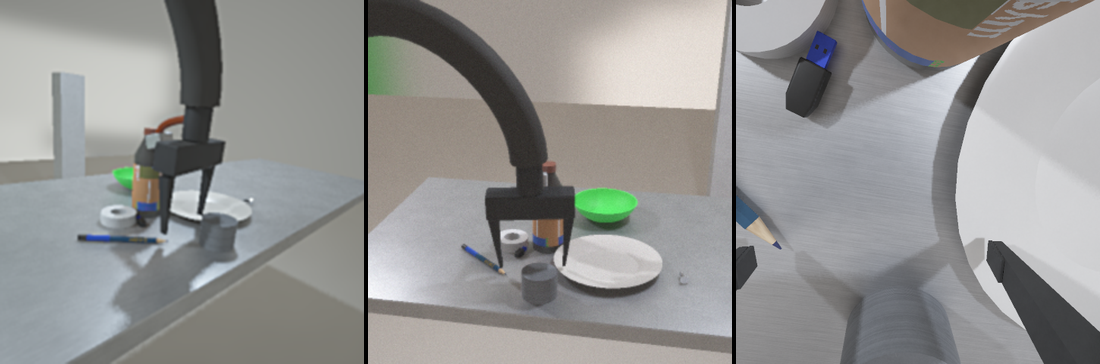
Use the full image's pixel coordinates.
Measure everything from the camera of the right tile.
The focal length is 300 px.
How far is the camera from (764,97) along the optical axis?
12.8cm

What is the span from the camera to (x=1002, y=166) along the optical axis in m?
0.137

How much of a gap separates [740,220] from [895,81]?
0.314 ft

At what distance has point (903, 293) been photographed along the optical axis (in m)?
0.155

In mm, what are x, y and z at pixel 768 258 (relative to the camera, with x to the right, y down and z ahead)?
(-77, 40, 149)

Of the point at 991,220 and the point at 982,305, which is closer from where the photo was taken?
the point at 991,220

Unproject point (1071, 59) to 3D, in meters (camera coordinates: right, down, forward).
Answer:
(0.064, -0.051, 0.128)

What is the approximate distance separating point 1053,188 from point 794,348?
0.166 m

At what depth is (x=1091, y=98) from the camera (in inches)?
5.51

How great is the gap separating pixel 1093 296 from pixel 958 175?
0.345 ft

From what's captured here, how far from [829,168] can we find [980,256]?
3.32 inches

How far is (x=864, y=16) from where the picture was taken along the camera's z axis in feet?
0.408

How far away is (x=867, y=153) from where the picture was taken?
0.459 feet

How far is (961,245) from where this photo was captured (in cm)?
15.8

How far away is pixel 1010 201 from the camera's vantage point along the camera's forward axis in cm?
14.3

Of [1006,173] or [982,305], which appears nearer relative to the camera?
[1006,173]
